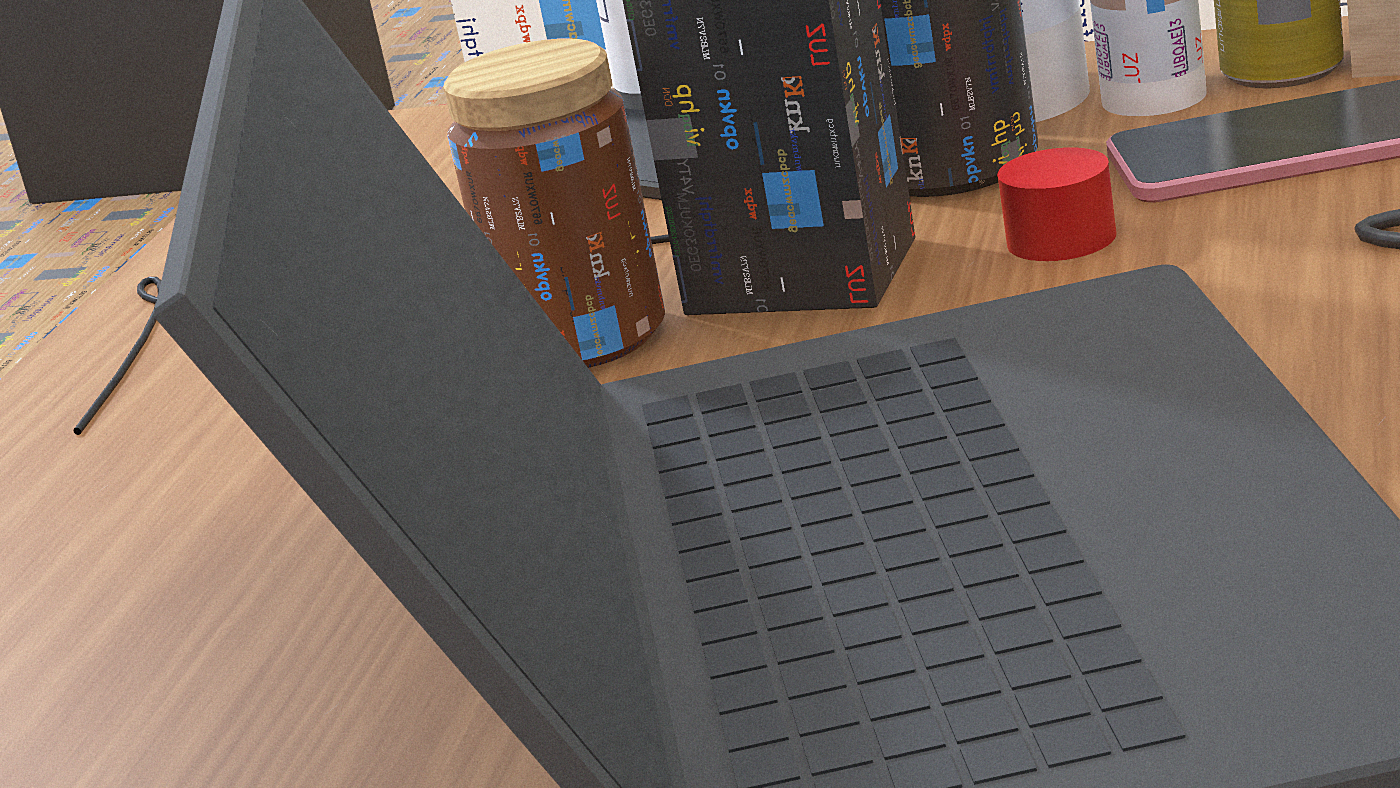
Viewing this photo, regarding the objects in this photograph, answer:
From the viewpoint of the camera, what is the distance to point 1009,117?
99.5 cm

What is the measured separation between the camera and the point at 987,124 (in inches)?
38.94

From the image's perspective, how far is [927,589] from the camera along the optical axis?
691 mm

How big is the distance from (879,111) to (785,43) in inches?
2.48

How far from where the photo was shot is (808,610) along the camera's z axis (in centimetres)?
69.2

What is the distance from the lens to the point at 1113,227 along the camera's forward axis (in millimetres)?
930

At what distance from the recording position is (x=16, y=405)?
977 millimetres

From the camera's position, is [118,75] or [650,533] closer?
[650,533]

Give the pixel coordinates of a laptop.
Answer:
(788, 496)

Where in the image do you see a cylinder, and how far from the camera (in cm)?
[1057,204], 91.2 cm

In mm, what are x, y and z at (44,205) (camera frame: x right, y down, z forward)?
(-997, -287, 3701)

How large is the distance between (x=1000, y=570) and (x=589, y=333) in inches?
9.86

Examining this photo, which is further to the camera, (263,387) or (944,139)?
(944,139)

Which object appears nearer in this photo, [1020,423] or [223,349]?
[223,349]

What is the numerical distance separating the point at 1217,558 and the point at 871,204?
0.878 ft

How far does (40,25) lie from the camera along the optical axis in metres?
3.569

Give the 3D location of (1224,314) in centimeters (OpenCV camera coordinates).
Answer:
(18.4, -2.8, 85.3)

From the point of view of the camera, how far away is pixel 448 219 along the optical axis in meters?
0.794

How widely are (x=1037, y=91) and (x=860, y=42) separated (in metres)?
0.184
